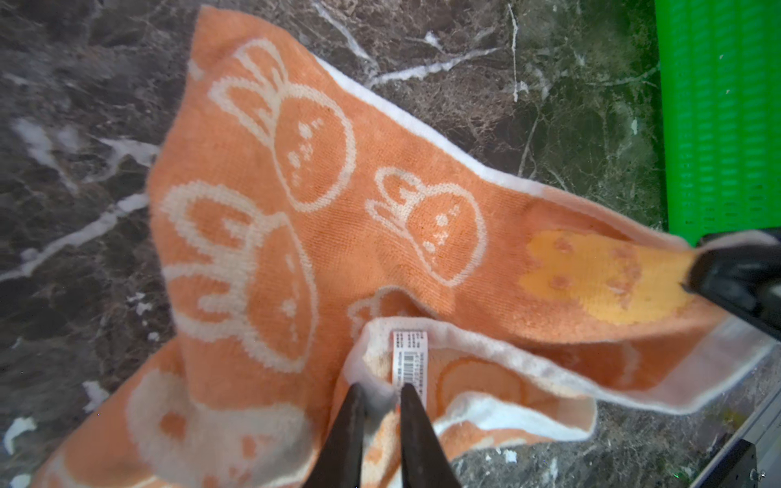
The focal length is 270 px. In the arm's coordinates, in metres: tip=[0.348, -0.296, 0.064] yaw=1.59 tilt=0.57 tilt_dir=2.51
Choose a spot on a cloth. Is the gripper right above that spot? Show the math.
Cloth: at (334, 231)
Where the gripper would land: (377, 402)
Gap right in the picture ≈ -0.006 m
Gap up in the picture ≈ 0.056 m
Picture right, in the arm's axes = (cos(yaw), sin(yaw)) = (cos(1.59), sin(1.59)) = (-0.019, 1.000)
Picture up, in the arm's axes = (-sin(yaw), cos(yaw)) = (-1.000, -0.019)
Move = gap right × picture right + gap up × picture up = -0.006 × (-0.019, 1.000) + 0.056 × (-1.000, -0.019) = (-0.056, -0.007) m
Target = tip + move = (0.348, -0.296) + (-0.056, -0.007) = (0.292, -0.303) m
Distance to move = √((-0.056)² + (-0.007)²) = 0.056 m
Lined up (within 0.02 m)? 0.056 ≥ 0.02, so no
